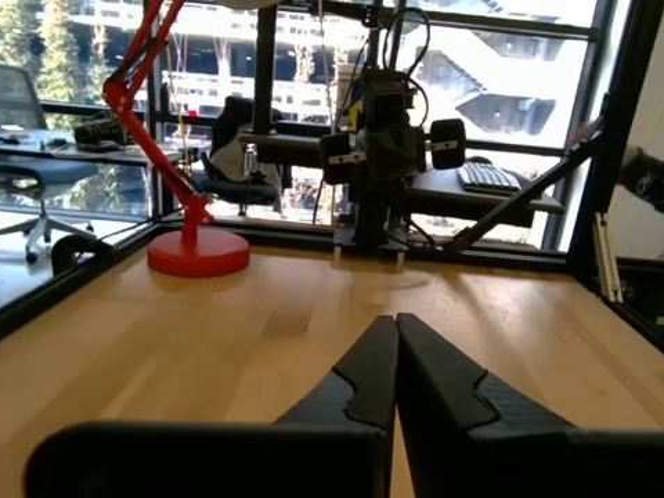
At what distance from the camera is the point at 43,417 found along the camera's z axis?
1.112 feet

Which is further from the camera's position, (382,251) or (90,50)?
(90,50)

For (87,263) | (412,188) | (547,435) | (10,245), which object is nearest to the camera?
(547,435)

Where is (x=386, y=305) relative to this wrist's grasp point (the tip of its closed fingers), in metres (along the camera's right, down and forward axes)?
(0.057, 0.053, 0.470)

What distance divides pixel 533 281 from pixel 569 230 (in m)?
0.15

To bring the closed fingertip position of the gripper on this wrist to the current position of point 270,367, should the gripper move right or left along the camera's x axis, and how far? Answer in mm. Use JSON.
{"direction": "left", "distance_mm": 72}

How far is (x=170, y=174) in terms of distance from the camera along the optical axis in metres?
0.67

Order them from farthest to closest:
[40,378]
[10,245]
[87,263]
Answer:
[10,245] > [87,263] > [40,378]

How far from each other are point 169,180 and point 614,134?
675 millimetres

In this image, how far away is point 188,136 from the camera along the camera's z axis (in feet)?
11.34

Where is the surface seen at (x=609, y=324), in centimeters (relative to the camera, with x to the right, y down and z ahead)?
(36.8, 10.0, 57.4)

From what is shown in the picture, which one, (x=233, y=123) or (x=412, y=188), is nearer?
(x=412, y=188)

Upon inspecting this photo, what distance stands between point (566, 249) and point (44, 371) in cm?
77.7

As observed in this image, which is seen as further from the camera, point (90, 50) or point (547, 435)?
point (90, 50)

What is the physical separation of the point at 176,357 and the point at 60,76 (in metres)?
3.71

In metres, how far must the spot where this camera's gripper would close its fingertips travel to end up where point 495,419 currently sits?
0.05

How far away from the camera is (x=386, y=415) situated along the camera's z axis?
0.197ft

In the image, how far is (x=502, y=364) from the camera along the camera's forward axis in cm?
45.9

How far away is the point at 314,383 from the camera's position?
404 mm

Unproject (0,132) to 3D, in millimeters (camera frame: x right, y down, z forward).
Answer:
(-1703, -601, 2348)

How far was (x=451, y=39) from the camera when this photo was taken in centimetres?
328.2

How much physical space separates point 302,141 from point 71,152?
4.601ft

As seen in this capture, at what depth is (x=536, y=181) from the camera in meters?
0.71

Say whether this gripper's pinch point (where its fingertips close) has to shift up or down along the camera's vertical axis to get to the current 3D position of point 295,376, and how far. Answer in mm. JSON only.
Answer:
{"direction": "down", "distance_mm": 98}

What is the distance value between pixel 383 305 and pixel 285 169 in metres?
0.64

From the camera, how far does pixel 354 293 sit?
606 millimetres

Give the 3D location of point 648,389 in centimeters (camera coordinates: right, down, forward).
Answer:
(31.7, 14.1, 43.2)
